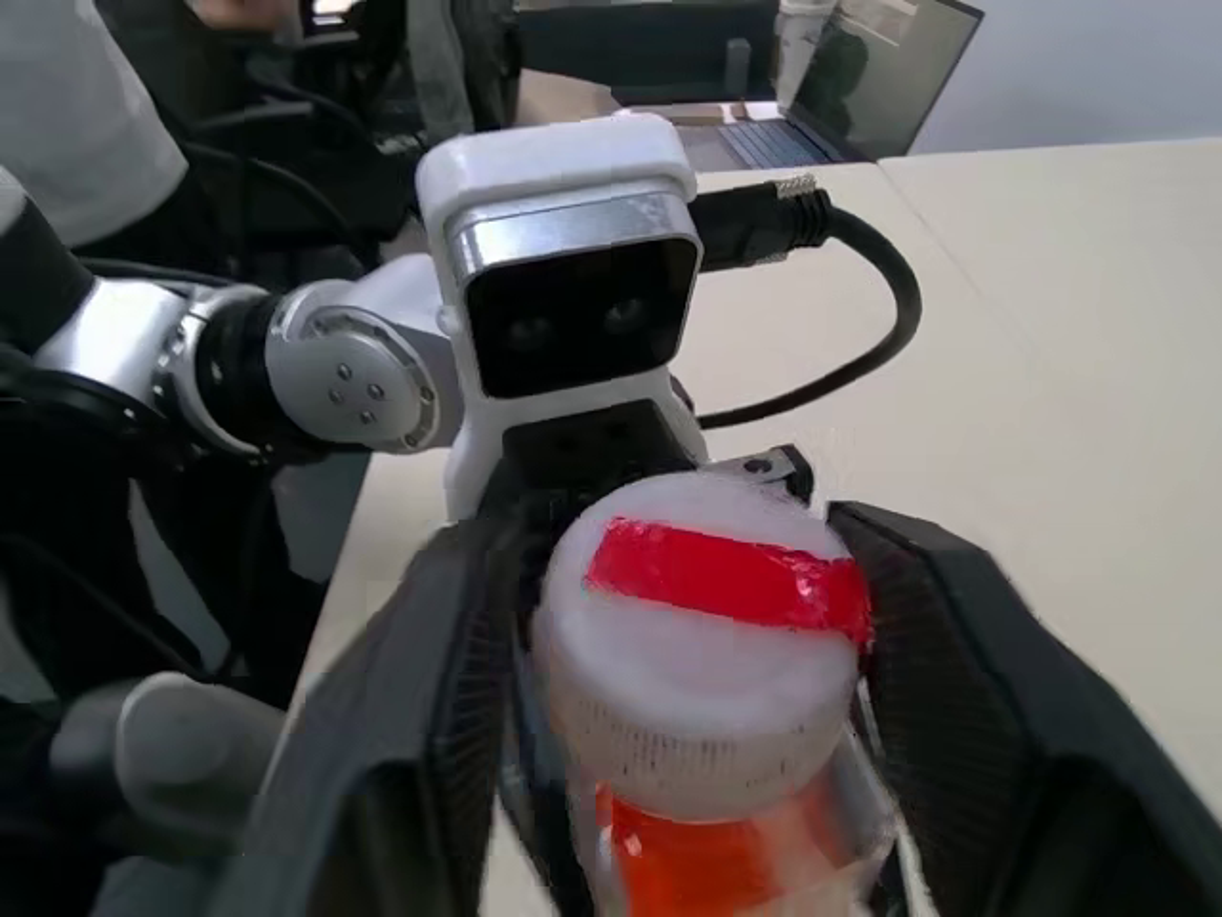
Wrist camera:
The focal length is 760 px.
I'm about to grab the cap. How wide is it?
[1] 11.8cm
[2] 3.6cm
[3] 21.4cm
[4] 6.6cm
2
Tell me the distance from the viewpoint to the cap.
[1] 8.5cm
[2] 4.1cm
1
